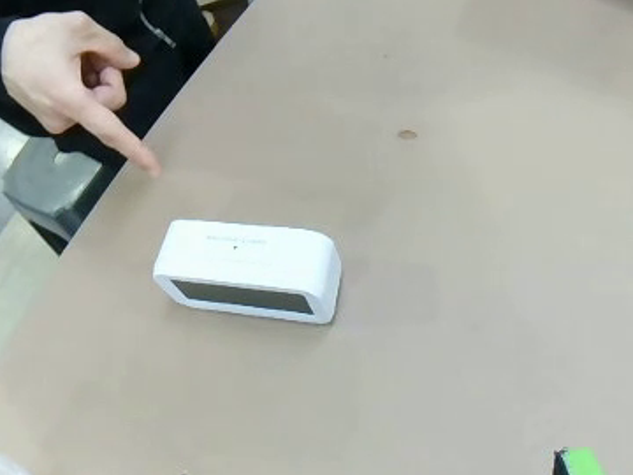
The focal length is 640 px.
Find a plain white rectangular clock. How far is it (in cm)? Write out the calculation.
Location: (250, 271)
Edges: (156, 257), (339, 281)
Apparent size = √((339 - 156)² + (281 - 257)²) = 185 px
Actual size ≈ 14.0 cm
Depth = focal length · actual size / apparent size = 640 · 14.0 / 185 = 48.4 cm
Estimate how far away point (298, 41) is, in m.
0.614
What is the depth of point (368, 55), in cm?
59.2
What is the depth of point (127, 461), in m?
0.487
